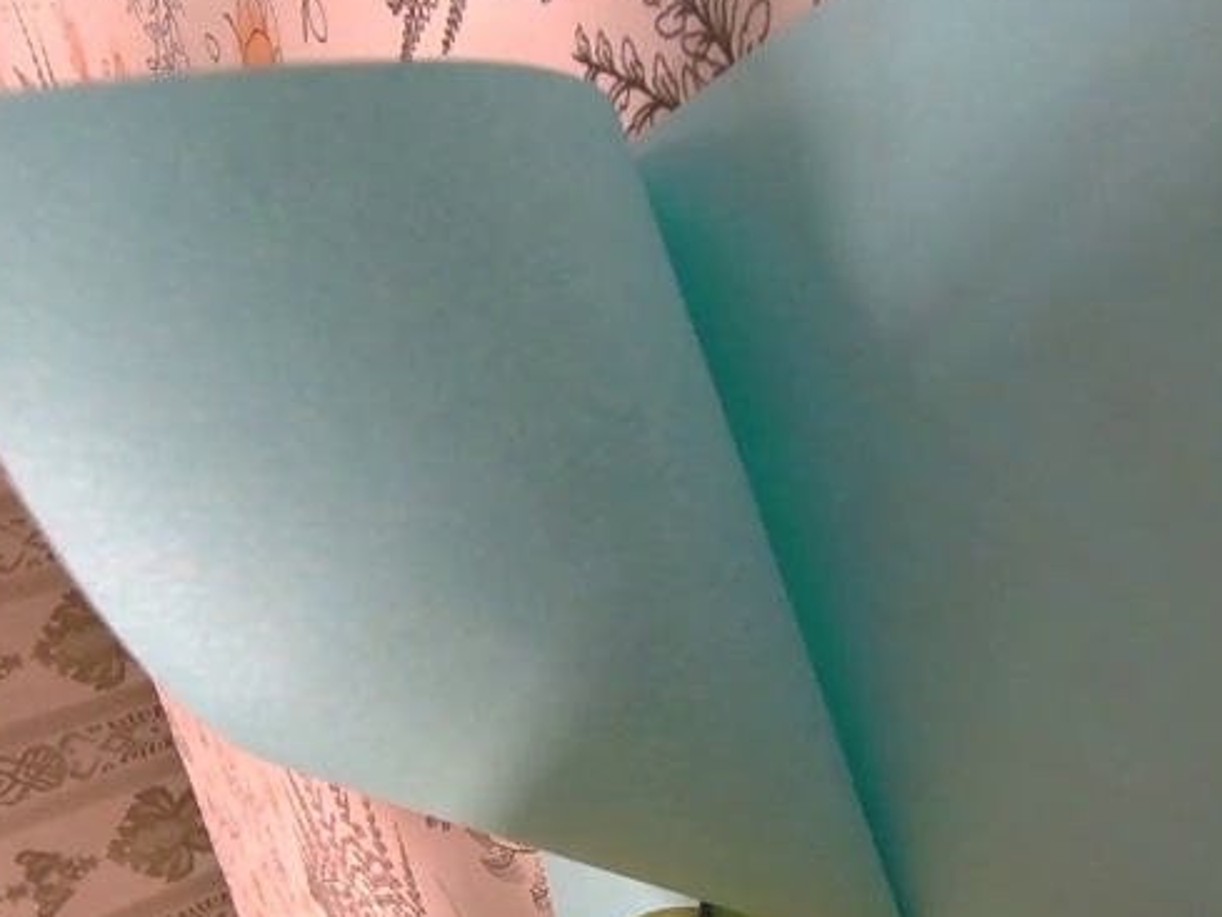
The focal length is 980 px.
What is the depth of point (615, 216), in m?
0.061
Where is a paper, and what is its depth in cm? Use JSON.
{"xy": [326, 358], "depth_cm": 5.3}
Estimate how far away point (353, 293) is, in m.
0.053
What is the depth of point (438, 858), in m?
0.182
